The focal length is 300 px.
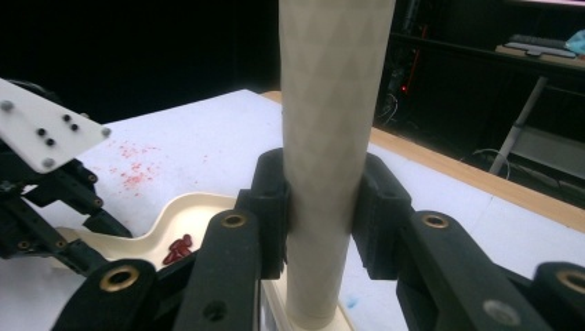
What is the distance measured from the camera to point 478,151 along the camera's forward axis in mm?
1605

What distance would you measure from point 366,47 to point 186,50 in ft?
4.51

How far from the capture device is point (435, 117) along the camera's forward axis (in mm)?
1833

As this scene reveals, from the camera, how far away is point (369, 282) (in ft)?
0.89

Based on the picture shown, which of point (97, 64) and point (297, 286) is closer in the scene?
point (297, 286)

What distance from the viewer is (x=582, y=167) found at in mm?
1326

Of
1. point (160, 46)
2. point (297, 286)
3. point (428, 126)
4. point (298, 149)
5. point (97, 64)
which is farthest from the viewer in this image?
point (428, 126)

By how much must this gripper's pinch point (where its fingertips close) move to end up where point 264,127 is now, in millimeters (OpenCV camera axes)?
(-57, -72, 408)

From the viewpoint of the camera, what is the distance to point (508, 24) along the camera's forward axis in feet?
4.86

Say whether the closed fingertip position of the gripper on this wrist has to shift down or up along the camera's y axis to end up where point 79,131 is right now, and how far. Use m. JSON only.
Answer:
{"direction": "up", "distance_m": 0.029}

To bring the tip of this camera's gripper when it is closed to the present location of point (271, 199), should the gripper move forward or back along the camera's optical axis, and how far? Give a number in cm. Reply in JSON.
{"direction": "back", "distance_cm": 3.7}

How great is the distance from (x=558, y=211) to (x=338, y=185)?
481 mm

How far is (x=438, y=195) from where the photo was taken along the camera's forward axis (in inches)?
15.32

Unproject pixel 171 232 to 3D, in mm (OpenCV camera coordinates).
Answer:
(-121, 67, 300)

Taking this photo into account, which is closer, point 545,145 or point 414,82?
point 545,145

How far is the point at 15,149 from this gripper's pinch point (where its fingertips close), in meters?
0.17

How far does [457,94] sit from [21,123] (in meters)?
1.90

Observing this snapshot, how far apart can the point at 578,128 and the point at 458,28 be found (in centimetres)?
79.1

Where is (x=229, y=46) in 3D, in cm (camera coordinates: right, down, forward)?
(-29.8, -57.0, 143.2)

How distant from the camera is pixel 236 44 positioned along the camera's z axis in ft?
4.78

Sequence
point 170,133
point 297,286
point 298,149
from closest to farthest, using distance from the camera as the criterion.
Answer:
point 298,149, point 297,286, point 170,133

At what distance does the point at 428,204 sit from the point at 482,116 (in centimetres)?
151.2

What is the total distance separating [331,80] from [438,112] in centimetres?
197.9

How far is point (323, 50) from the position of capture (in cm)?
6.2

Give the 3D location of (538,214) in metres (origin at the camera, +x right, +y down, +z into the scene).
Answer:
(0.328, 0.066, 0.396)

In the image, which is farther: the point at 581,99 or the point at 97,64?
the point at 581,99

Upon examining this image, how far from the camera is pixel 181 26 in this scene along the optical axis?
1213 millimetres
